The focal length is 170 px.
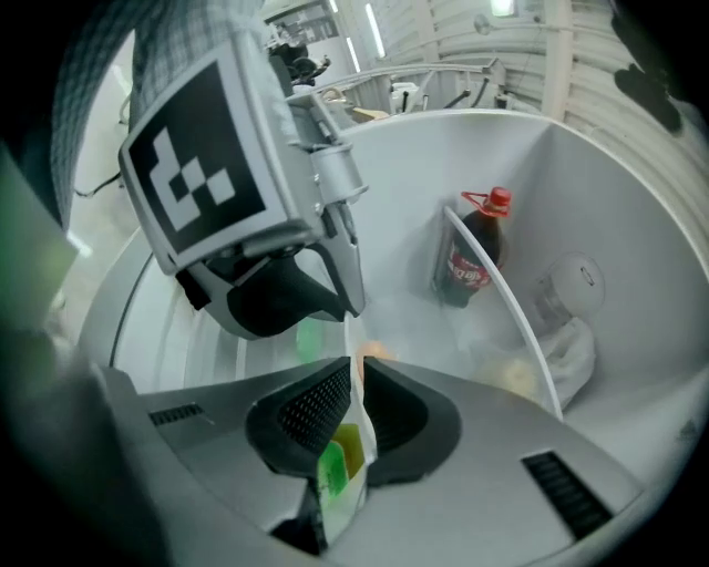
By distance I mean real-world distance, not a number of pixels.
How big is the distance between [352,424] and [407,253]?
1.261 feet

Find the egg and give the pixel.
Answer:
(371, 352)

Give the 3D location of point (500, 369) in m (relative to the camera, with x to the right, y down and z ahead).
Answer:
(0.246, 0.154, 0.213)

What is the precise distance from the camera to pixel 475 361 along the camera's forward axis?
32.7 cm

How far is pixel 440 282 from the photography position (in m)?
0.403

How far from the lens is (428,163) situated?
187mm

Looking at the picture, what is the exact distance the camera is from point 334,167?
0.097 m

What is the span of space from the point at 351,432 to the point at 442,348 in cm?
28.3

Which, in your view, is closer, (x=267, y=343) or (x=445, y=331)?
(x=445, y=331)

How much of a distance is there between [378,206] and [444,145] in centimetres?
12.5

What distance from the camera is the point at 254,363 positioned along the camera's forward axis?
38.3 cm

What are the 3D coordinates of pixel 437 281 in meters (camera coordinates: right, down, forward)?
(0.221, 0.007, 0.431)

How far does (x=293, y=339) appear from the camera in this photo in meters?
0.467

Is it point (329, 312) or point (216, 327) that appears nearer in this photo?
point (329, 312)

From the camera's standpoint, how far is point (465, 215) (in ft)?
0.878

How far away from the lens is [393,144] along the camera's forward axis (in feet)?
0.539

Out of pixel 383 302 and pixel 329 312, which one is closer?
pixel 329 312

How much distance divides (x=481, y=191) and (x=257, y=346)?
0.628m
